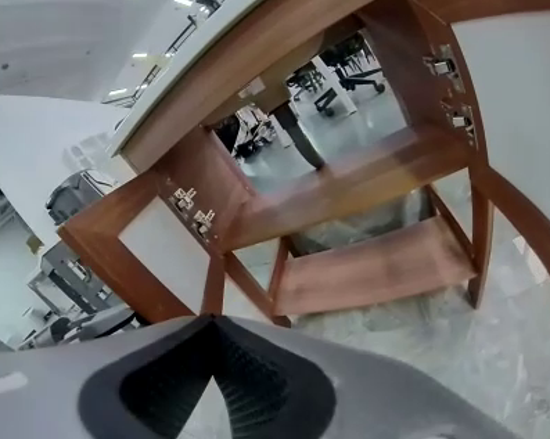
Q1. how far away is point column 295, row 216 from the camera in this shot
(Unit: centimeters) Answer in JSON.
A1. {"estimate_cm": 43.9}

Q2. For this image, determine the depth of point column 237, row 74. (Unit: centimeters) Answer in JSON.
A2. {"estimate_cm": 24.1}

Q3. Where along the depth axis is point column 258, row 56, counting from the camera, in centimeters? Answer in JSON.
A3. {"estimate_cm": 22.5}

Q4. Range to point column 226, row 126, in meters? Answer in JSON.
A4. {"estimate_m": 1.626}

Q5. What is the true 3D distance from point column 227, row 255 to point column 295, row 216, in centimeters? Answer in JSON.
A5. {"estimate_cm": 20.1}

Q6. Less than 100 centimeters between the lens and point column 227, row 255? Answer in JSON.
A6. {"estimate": true}

